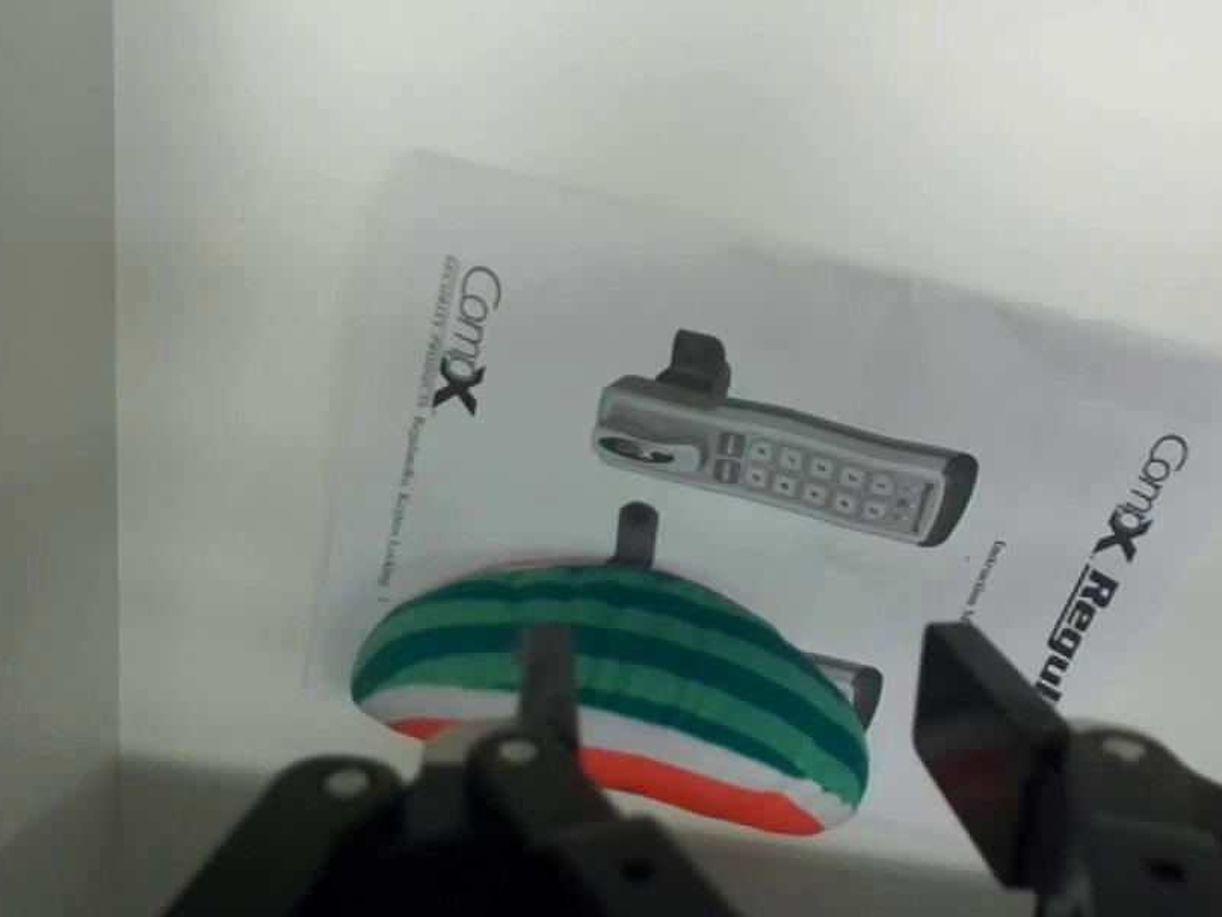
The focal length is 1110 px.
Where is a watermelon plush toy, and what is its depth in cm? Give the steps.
Location: (692, 666)
Opposite edges: (421, 593), (861, 710)
Size in pixels = √((861 - 421)² + (710 - 593)²) = 455 px
Actual size ≈ 11.5 cm
Distance from the camera = focal length · actual size / size in pixels = 1110 · 11.5 / 455 = 28.1 cm
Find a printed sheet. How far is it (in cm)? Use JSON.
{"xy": [823, 334], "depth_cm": 26.9}
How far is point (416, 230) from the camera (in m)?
0.27
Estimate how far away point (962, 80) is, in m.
0.25
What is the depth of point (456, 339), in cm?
27.7
